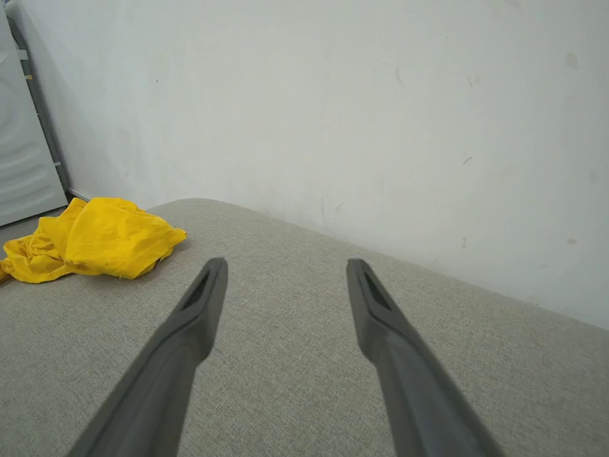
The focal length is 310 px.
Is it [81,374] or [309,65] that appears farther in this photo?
[309,65]

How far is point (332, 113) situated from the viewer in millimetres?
563

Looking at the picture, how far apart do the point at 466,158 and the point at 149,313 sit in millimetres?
459

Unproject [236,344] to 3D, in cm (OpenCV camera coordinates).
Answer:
(-6.1, 10.5, 27.2)

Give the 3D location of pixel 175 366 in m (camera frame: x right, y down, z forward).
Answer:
(-0.030, 0.032, 0.068)

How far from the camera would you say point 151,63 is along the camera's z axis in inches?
32.17

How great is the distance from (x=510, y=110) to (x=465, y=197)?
0.125m

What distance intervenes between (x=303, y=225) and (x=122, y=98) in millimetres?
738

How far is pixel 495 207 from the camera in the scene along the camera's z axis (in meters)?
0.462

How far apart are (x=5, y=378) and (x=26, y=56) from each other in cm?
162.4

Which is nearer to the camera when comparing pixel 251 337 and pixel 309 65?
pixel 251 337

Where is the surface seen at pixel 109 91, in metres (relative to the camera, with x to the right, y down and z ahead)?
(-0.627, -0.441, 0.997)

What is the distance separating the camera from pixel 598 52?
347 mm

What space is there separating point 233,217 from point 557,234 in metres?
0.483

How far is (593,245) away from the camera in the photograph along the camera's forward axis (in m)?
0.407

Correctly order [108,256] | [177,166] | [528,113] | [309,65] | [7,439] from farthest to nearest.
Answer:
[177,166] > [309,65] > [528,113] > [108,256] > [7,439]

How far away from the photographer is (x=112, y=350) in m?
0.267

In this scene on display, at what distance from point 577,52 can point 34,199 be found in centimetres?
191.5

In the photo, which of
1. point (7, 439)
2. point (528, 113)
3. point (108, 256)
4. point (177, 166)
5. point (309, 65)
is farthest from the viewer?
point (177, 166)

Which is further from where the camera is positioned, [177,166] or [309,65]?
[177,166]

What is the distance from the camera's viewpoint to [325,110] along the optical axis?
0.571 m

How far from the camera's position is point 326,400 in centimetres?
22.6

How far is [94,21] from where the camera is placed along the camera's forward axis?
2.973 ft
